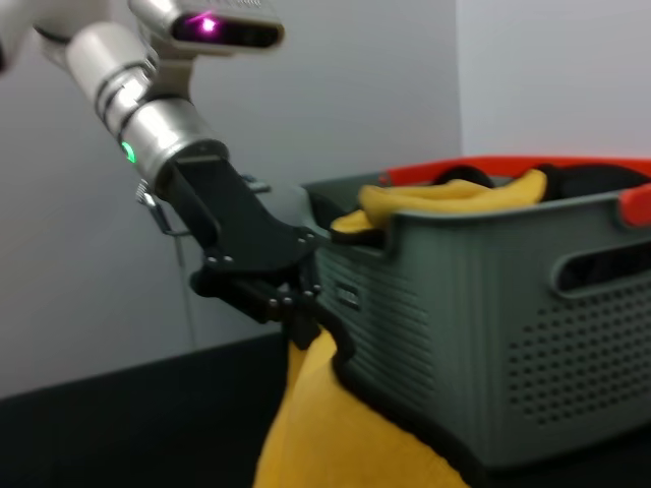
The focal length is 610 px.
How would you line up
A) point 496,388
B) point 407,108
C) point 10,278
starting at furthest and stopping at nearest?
point 407,108
point 10,278
point 496,388

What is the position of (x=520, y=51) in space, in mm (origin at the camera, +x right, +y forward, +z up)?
(231, 764, 239)

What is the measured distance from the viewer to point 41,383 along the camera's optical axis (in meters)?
0.708

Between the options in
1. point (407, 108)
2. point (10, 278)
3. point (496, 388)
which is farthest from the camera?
point (407, 108)

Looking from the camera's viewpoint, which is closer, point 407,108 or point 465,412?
point 465,412

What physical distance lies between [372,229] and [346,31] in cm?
40.5

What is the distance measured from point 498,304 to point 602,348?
9.4cm

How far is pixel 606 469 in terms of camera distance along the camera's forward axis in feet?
1.419

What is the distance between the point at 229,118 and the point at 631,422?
21.24 inches

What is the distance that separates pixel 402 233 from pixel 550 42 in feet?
1.346

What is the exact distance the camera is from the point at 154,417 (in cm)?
60.3

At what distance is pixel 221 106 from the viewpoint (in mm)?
752

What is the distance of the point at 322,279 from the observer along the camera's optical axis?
2.028 feet

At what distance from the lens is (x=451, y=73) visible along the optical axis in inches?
34.16

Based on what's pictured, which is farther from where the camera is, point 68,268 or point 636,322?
point 68,268

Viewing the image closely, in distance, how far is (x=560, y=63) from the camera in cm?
70.8

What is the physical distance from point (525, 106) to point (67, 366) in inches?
24.74

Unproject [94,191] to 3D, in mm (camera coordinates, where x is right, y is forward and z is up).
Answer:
(-274, 713, 62)

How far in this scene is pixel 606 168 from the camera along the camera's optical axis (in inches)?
19.08

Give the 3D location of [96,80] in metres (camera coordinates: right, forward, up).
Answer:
(-0.169, 0.444, 0.118)

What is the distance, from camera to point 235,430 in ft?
1.837

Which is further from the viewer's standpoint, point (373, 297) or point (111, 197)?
point (111, 197)

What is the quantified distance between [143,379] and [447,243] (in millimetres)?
433
